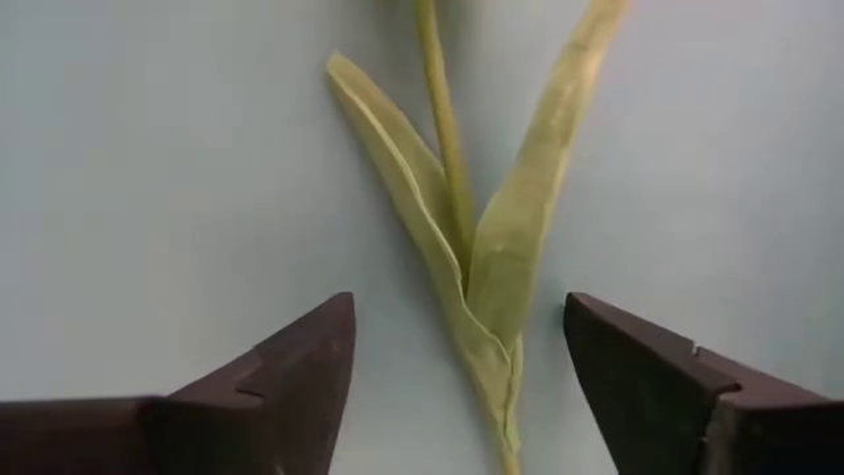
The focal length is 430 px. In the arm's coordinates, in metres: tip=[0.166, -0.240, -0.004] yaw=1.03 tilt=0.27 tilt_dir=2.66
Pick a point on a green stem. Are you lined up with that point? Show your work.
Green stem: pixel (446, 136)
Where the gripper would land: (471, 311)
Offset right in the picture ≈ -0.007 m
Offset up in the picture ≈ 0.044 m
Picture right, in the arm's axes = (cos(yaw), sin(yaw)) = (cos(1.03), sin(1.03)) = (0.515, 0.857)
Picture up, in the arm's axes = (-sin(yaw), cos(yaw)) = (-0.857, 0.515)
Move = offset right × picture right + offset up × picture up = -0.007 × (0.515, 0.857) + 0.044 × (-0.857, 0.515) = (-0.041, 0.017) m
Target = tip + move = (0.166, -0.240) + (-0.041, 0.017) = (0.125, -0.223) m
Distance to move = √((-0.041)² + 0.017²) = 0.044 m
Lined up (within 0.02 m)? 0.044 ≥ 0.02, so no
